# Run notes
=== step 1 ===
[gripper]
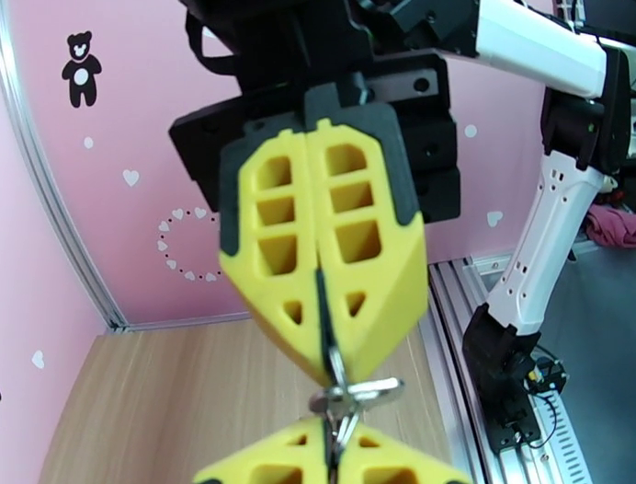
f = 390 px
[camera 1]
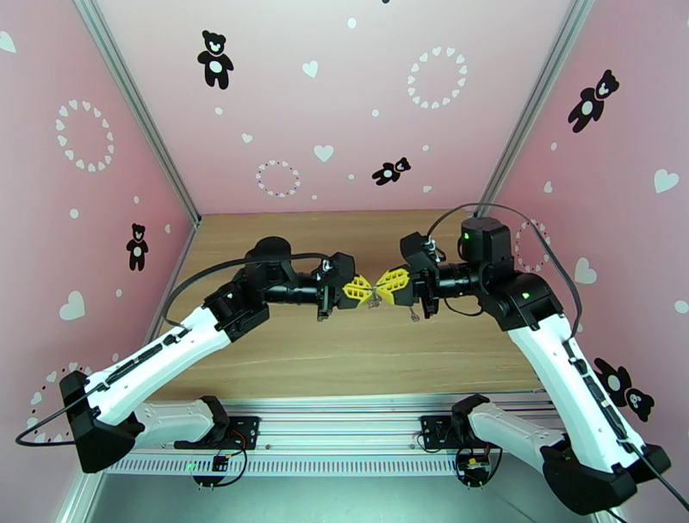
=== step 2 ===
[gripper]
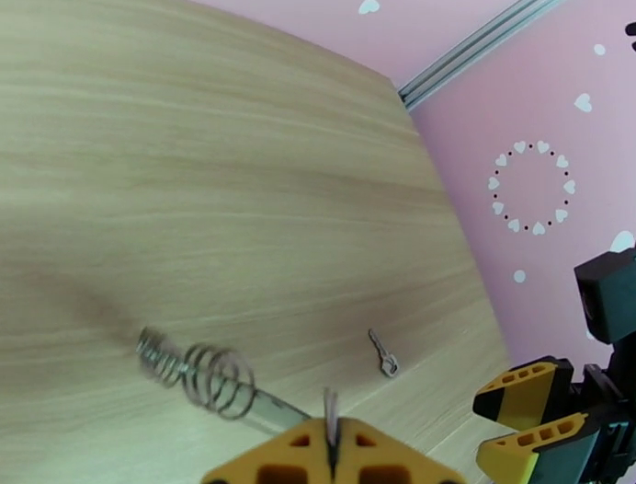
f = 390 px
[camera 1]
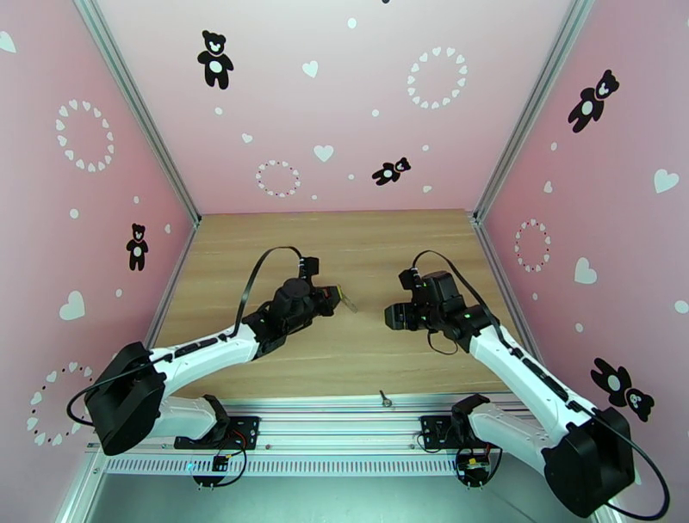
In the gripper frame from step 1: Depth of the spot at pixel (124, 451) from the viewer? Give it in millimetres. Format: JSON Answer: {"answer_mm": 491}
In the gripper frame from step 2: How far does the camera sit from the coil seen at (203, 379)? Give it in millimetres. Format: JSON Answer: {"answer_mm": 242}
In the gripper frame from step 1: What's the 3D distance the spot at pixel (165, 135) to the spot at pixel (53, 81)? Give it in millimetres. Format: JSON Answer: {"answer_mm": 286}
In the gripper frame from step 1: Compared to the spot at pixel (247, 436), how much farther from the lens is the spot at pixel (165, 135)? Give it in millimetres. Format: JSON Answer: {"answer_mm": 118}
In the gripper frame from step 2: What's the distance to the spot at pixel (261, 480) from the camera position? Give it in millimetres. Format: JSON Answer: {"answer_mm": 66}
